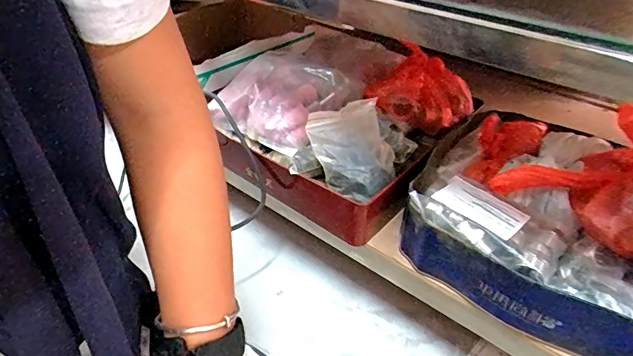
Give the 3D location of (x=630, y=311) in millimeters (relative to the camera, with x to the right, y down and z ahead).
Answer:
(217, 92, 288)

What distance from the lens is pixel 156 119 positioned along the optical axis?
0.794 ft

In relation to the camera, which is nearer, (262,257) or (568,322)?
(568,322)

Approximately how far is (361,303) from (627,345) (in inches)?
10.06

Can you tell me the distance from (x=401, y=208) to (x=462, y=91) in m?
0.172

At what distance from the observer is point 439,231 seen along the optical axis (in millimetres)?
350

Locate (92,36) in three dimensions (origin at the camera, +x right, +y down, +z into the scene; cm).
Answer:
(-10.4, -6.6, 19.4)

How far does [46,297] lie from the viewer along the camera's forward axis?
0.275m

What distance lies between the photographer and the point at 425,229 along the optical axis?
1.183ft

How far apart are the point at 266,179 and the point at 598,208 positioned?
0.303m

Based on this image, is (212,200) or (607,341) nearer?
(212,200)

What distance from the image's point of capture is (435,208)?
14.06 inches

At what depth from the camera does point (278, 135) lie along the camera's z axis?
436 millimetres

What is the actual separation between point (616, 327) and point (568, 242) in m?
0.073

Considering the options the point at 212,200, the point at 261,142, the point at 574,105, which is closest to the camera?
the point at 212,200

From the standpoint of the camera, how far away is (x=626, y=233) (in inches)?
12.50

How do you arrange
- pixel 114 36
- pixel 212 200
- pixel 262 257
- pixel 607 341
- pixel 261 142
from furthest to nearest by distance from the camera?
pixel 262 257, pixel 261 142, pixel 607 341, pixel 212 200, pixel 114 36

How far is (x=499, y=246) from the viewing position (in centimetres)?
33.0

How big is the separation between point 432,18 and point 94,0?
197 mm

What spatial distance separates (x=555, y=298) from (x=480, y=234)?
0.068 meters

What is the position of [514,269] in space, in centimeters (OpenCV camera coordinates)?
(14.9, 6.9, 31.4)

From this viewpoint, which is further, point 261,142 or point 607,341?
point 261,142

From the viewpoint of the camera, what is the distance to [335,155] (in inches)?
15.48
